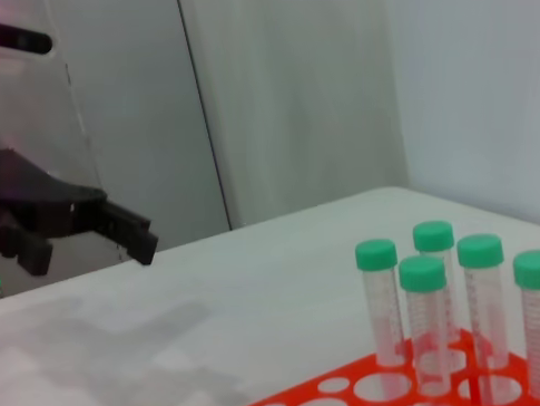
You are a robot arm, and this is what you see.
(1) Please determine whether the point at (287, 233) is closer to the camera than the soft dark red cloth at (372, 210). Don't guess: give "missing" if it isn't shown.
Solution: missing
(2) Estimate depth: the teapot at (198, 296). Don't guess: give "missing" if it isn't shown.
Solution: missing
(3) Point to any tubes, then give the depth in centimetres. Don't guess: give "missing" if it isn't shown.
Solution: (421, 312), 35 cm
